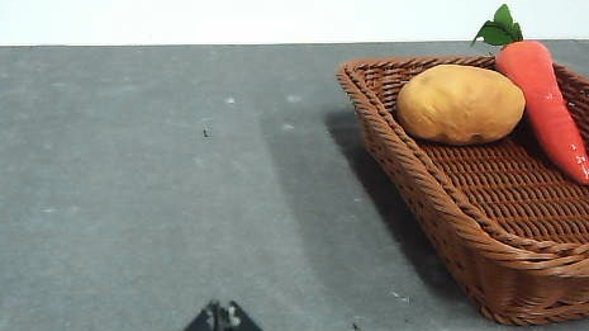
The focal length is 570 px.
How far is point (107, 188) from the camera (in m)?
0.422
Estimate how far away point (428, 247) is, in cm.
36.3
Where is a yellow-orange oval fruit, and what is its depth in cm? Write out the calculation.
Position in the image: (454, 103)
Edges: (460, 66), (460, 143)
Size in the image = 143 - 66 = 77 px
True size ≈ 5.9 cm
Distance = focal length * true size / size in the image = 570 * 5.9 / 77 = 43.7 cm
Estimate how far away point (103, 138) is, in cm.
49.2
